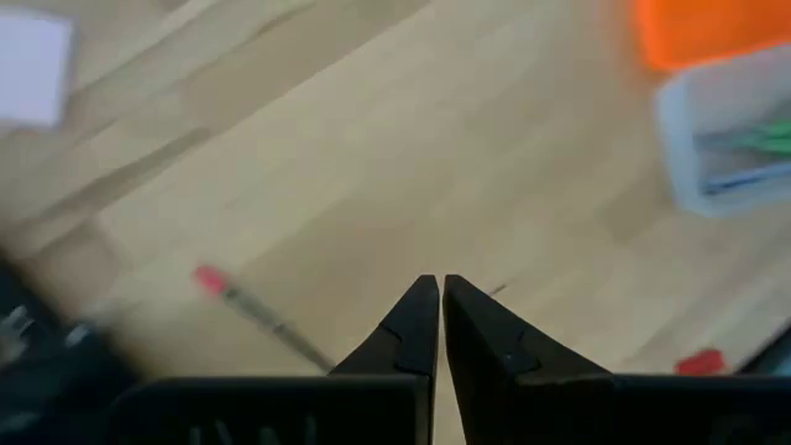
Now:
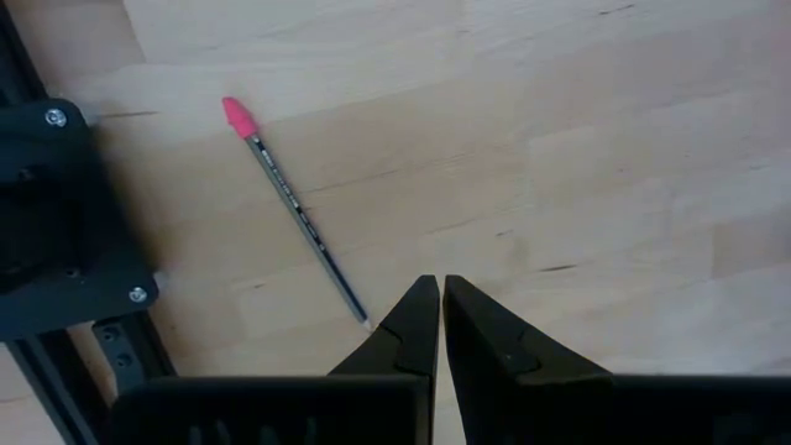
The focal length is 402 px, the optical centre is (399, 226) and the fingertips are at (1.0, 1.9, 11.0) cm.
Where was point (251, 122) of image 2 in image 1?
[223, 278]
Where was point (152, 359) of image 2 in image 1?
out of view
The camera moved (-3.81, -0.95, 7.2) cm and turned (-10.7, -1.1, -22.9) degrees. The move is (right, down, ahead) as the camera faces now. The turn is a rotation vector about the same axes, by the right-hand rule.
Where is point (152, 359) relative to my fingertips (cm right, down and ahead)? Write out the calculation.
Match in image 1: out of view, so can't triangulate
Depth ≈ 25.7 cm
Right of the camera ≈ -16.0 cm
Down from the camera ≈ 8.6 cm
From the fingertips = (right, down, depth) - fingertips = (-16.0, 8.6, 25.7) - (1.0, 1.9, 11.0) = (-17.0, 6.7, 14.7) cm
Between the fingers? no
